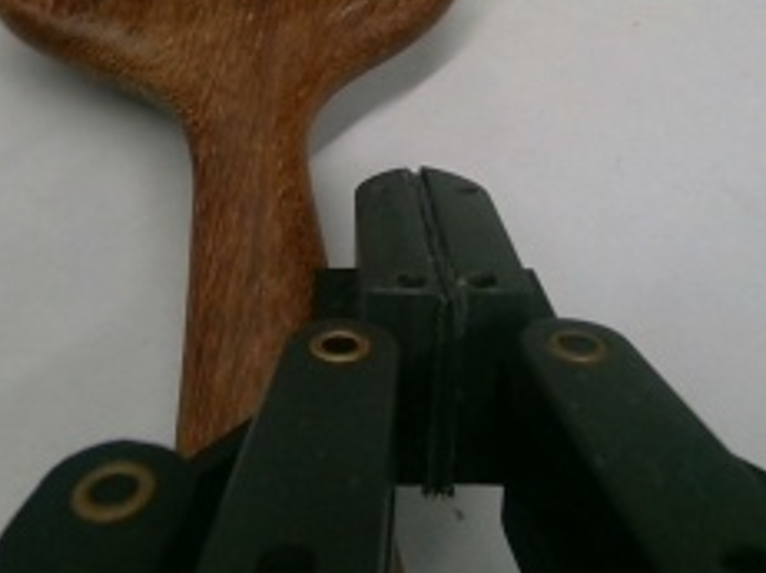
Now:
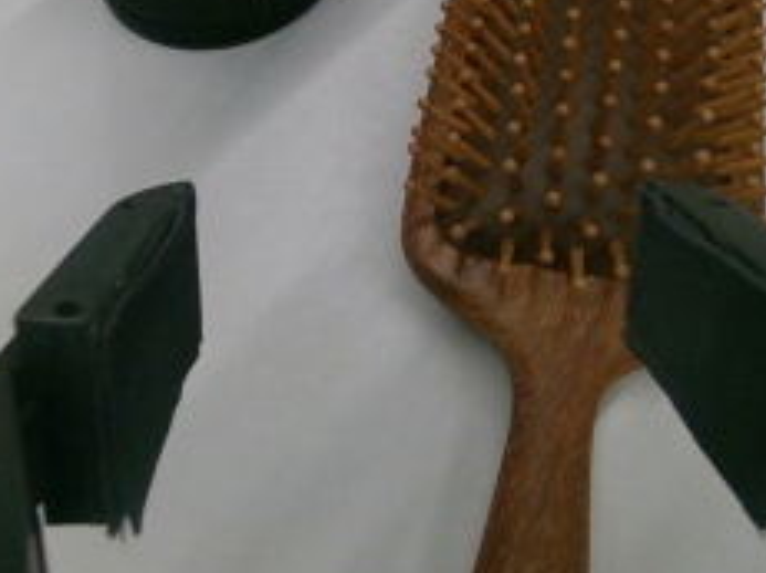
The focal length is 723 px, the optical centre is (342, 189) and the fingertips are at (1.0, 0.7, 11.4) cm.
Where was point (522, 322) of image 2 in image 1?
[176, 48]
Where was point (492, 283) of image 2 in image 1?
[122, 11]
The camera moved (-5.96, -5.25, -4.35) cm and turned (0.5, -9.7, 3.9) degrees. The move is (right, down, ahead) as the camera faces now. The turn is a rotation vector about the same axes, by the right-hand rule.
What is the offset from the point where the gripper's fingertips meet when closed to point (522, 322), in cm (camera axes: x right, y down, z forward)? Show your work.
Match in image 1: (176, 48)
Lens distortion: small
With the camera's turn undone = (176, 48) rotated by (-0.5, 9.7, -3.9) degrees = (293, 65)
Parallax in y = 65 - 322 = -257 px
Pixels from centre = 65 - 189 = -124 px
Depth = (focal length * move down - pixels from centre * move ahead) / parallax = (723 * (-5.25) - (-124) * (-4.35)) / (-257) = (-3795.75 - 539.4) / (-257) = -4335.15 / (-257) = 16.9 cm
Right of the camera = (x - centre x) * depth / focal length = (522 - 342) * 16.9 / 723 = 4.2 cm
Down from the camera = (y - centre y) * depth / focal length = (322 - 189) * 16.9 / 723 = 3.1 cm
From the fingertips = (right, down, depth) - fingertips = (4.2, 3.1, 16.9) - (1.0, 0.7, 11.4) = (3.2, 2.4, 5.5) cm
Between the fingers? no
